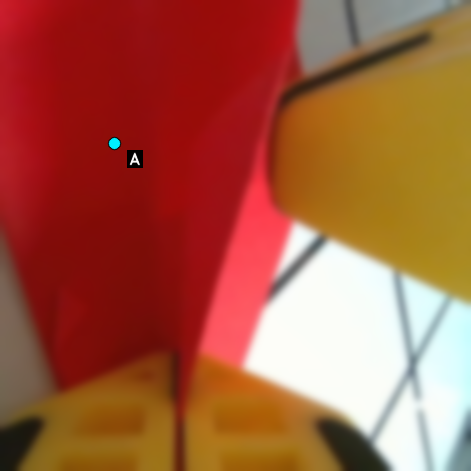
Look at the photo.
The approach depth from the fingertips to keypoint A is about 0.012 m.
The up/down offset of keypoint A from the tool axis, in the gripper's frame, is 0.049 m up.
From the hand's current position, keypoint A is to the left.
